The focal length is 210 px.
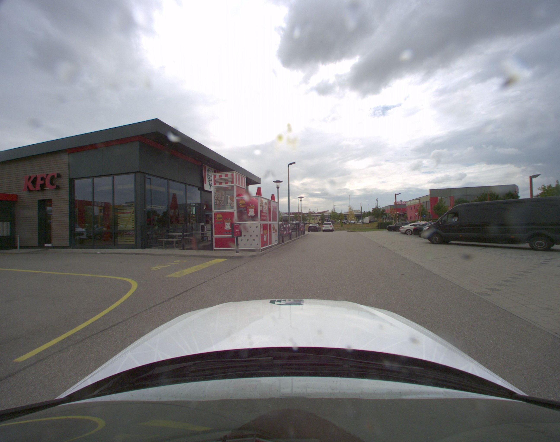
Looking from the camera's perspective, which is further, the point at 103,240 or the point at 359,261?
the point at 103,240

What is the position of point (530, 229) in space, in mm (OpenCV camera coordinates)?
(12312, 505, 10441)

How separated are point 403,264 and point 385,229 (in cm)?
3182

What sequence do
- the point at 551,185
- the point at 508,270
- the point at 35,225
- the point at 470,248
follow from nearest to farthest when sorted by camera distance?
the point at 508,270 → the point at 470,248 → the point at 35,225 → the point at 551,185

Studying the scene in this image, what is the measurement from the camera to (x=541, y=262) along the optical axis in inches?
287

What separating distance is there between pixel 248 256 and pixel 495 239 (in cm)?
1331

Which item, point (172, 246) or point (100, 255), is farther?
point (172, 246)

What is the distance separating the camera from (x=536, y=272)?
6.03 meters

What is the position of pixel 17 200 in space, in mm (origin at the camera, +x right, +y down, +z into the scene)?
(-16873, -1210, 13256)

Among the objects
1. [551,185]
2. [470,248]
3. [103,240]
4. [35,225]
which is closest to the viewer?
[470,248]

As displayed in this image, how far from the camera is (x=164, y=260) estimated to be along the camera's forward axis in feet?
26.8

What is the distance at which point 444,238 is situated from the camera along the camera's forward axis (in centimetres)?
1342

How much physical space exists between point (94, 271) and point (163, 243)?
200 inches

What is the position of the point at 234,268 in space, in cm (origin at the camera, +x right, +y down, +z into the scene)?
(-157, 155, 674)

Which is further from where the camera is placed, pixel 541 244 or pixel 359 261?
pixel 541 244

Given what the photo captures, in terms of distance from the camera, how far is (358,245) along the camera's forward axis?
524 inches

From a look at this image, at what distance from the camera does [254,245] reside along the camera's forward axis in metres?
9.74

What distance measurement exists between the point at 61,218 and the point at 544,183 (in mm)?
39909

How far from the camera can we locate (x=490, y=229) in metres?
11.7

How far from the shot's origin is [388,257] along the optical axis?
8904mm

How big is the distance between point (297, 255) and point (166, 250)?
21.7 ft

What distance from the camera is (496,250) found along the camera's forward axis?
10.3 metres

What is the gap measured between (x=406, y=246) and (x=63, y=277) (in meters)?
15.2
